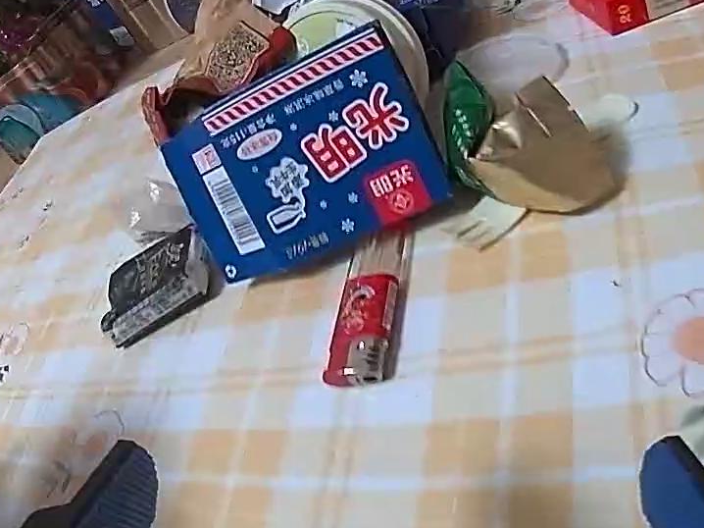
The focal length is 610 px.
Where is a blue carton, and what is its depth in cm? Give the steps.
Position in the image: (307, 164)
Opposite edges: (262, 78), (350, 248)
Apparent size = √((350 - 262)² + (248 - 78)²) = 191 px
Physical size ≈ 8.2 cm
Depth = focal length · physical size / apparent size = 610 · 8.2 / 191 = 26.2 cm
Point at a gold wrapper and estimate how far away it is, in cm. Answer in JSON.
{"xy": [544, 155], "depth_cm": 22.2}
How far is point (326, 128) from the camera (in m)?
0.241
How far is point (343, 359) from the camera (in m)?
0.224
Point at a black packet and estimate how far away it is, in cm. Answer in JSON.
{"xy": [161, 285], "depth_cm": 29.5}
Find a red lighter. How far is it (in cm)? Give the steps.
Position in the image: (368, 319)
Opposite edges: (338, 304), (404, 315)
Apparent size = √((404 - 338)² + (315 - 304)²) = 67 px
Physical size ≈ 2.6 cm
Depth = focal length · physical size / apparent size = 610 · 2.6 / 67 = 23.7 cm
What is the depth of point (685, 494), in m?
0.090
